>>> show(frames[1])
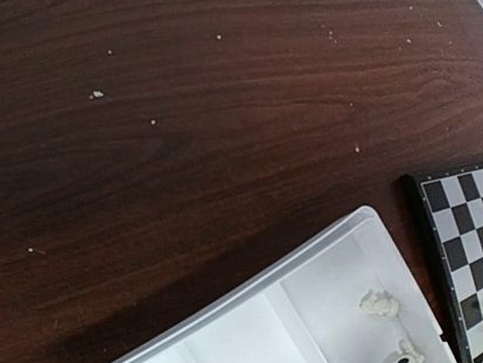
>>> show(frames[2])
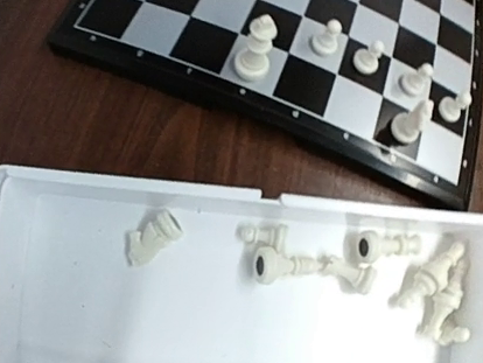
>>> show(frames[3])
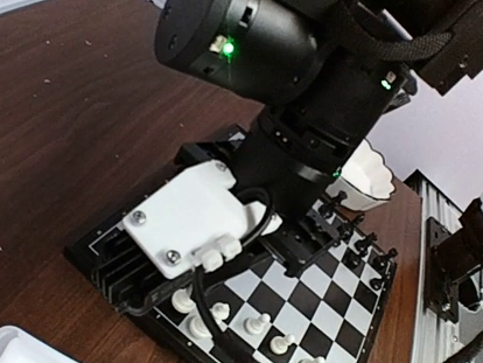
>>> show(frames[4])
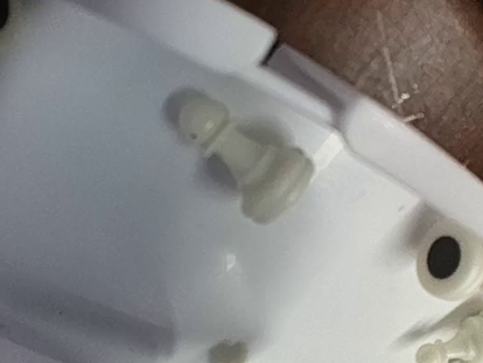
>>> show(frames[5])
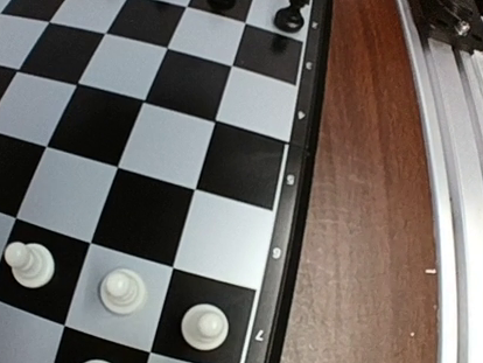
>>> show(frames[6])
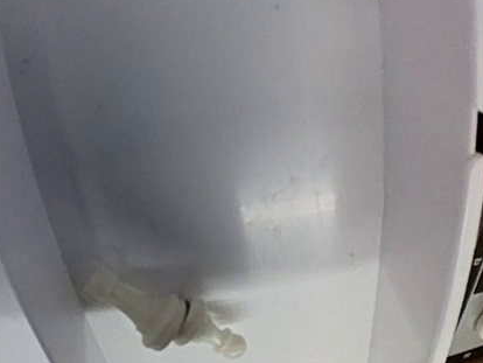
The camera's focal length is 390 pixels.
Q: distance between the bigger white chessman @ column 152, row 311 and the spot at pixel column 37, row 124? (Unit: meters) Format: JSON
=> {"result_m": 0.059}
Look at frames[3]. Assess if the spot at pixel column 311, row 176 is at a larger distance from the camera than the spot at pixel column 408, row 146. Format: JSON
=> {"result": false}
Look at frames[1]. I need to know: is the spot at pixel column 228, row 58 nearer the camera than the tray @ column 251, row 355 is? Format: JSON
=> {"result": false}
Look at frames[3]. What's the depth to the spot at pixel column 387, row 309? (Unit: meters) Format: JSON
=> {"result_m": 0.437}
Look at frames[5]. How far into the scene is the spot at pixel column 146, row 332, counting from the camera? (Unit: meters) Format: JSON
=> {"result_m": 0.126}
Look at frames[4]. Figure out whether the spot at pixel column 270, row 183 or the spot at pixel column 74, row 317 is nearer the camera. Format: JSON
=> {"result": "spot at pixel column 270, row 183"}
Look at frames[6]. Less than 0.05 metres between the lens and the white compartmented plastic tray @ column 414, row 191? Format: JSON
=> {"result": false}
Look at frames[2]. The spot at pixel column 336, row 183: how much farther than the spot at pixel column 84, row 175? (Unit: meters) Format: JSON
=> {"result_m": 0.059}
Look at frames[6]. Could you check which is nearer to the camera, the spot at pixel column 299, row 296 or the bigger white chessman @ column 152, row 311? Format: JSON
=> {"result": "bigger white chessman @ column 152, row 311"}
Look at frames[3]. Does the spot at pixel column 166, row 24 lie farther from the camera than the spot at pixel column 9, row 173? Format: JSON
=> {"result": false}
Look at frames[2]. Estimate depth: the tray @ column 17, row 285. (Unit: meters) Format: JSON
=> {"result_m": 0.181}
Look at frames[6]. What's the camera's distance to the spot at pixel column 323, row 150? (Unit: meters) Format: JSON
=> {"result_m": 0.108}
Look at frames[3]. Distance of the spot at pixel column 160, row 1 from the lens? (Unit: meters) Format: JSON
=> {"result_m": 0.720}
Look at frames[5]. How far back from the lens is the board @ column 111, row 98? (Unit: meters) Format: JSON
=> {"result_m": 0.158}
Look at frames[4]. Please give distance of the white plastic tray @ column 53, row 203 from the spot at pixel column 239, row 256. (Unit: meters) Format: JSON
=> {"result_m": 0.042}
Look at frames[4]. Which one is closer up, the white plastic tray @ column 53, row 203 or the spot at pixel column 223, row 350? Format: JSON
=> {"result": "white plastic tray @ column 53, row 203"}
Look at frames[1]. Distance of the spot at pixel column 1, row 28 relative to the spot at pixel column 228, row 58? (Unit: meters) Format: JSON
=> {"result_m": 0.227}
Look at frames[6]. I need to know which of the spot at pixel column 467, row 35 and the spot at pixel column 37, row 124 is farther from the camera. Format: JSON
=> {"result": "spot at pixel column 37, row 124"}
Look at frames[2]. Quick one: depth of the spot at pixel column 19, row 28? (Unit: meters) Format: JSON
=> {"result_m": 0.224}
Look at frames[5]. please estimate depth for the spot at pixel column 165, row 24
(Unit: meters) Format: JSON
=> {"result_m": 0.181}
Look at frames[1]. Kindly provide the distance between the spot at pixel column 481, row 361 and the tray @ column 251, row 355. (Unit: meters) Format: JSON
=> {"result_m": 0.251}
